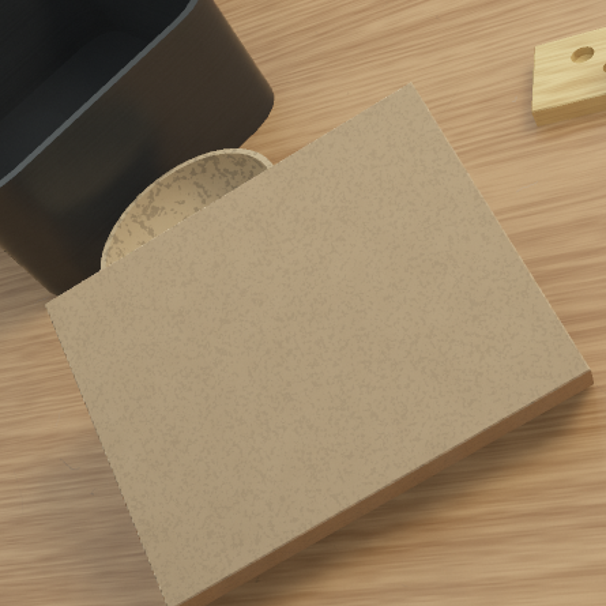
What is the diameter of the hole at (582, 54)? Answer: About 0.01 m
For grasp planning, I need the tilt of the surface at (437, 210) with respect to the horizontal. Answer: About 26°
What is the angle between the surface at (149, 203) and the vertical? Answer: About 8°
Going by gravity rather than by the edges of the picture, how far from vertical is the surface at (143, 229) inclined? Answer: About 22°
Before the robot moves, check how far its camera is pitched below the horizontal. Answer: About 41°
